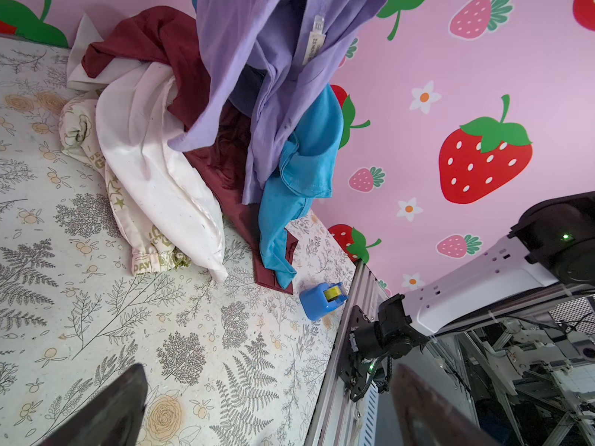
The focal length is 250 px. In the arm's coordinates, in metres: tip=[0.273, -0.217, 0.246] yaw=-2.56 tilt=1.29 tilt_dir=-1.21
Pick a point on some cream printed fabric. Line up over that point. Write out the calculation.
Cream printed fabric: at (82, 135)
Spot straight below the gripper: (117, 441)
Gap right in the picture ≈ -0.164 m
Gap up in the picture ≈ 0.287 m
Picture right, in the arm's axes = (cos(yaw), sin(yaw)) = (cos(-2.56), sin(-2.56)) = (-0.836, -0.549)
Picture up, in the arm's axes = (-sin(yaw), cos(yaw)) = (0.549, -0.836)
Move = gap right × picture right + gap up × picture up = -0.164 × (-0.836, -0.549) + 0.287 × (0.549, -0.836) = (0.295, -0.150) m
New position = tip + move = (0.273, -0.217) + (0.295, -0.150) = (0.568, -0.367) m
Distance to move = √(0.295² + (-0.150)²) = 0.331 m
Lined up already (within 0.02 m)? 0.331 ≥ 0.02, so no
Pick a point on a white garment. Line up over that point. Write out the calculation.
White garment: at (156, 174)
Spot straight below the gripper: (117, 441)
Gap right in the picture ≈ -0.067 m (measured in the arm's xy plane; from this camera angle, the point appears right of the landing spot)
Gap up in the picture ≈ 0.238 m
Picture right, in the arm's axes = (cos(yaw), sin(yaw)) = (cos(-2.56), sin(-2.56)) = (-0.836, -0.549)
Picture up, in the arm's axes = (-sin(yaw), cos(yaw)) = (0.549, -0.836)
Move = gap right × picture right + gap up × picture up = -0.067 × (-0.836, -0.549) + 0.238 × (0.549, -0.836) = (0.187, -0.162) m
New position = tip + move = (0.273, -0.217) + (0.187, -0.162) = (0.460, -0.379) m
Distance to move = √(0.187² + (-0.162)²) = 0.247 m
Lined up already (within 0.02 m)? 0.247 ≥ 0.02, so no
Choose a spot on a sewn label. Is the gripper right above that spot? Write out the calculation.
Sewn label: at (314, 42)
Spot straight below the gripper: (117, 441)
Gap right in the picture ≈ 0.017 m
Gap up in the picture ≈ 0.299 m
Picture right, in the arm's axes = (cos(yaw), sin(yaw)) = (cos(-2.56), sin(-2.56)) = (-0.836, -0.549)
Picture up, in the arm's axes = (-sin(yaw), cos(yaw)) = (0.549, -0.836)
Move = gap right × picture right + gap up × picture up = 0.017 × (-0.836, -0.549) + 0.299 × (0.549, -0.836) = (0.150, -0.259) m
New position = tip + move = (0.273, -0.217) + (0.150, -0.259) = (0.423, -0.476) m
Distance to move = √(0.150² + (-0.259)²) = 0.299 m
Lined up (within 0.02 m)? 0.299 ≥ 0.02, so no
